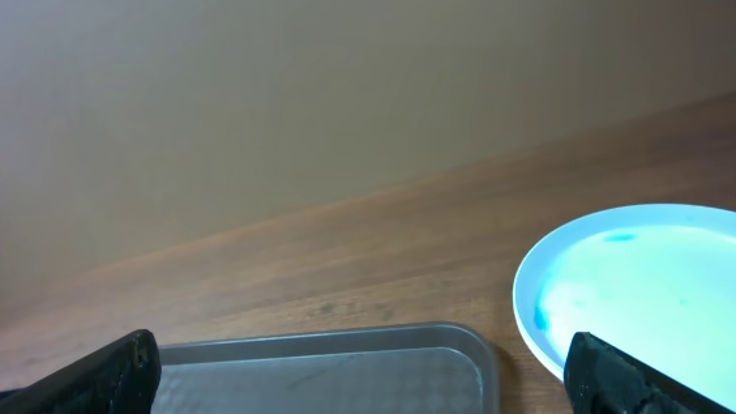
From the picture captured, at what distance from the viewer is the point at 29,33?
56.3 cm

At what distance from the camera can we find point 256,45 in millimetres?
550

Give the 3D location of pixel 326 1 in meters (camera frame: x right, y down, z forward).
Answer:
(-0.051, -0.255, 0.517)

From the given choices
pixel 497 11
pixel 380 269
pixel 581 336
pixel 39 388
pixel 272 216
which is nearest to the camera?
pixel 39 388

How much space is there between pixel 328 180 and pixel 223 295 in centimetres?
22.5

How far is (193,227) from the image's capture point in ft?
2.312

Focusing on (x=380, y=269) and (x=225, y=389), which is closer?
(x=225, y=389)

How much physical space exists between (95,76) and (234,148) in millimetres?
215

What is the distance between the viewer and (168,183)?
0.665 metres

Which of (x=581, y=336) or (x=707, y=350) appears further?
(x=707, y=350)

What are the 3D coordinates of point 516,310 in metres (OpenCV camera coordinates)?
(0.107, 0.074, 0.308)

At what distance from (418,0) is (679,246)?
380 millimetres

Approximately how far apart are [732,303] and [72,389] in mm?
358

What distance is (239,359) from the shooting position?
400 millimetres

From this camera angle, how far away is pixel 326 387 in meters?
0.337

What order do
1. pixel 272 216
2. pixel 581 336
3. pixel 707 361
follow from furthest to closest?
pixel 272 216 → pixel 707 361 → pixel 581 336

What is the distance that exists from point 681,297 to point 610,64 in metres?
0.348

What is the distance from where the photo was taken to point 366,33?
1.746 ft

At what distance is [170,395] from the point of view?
1.283ft

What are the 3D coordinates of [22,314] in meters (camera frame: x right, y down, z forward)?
(-0.573, 0.178, 0.693)

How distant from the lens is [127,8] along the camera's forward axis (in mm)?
537

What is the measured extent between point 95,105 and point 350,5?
0.401 meters

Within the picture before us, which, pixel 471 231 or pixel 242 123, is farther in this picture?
pixel 242 123
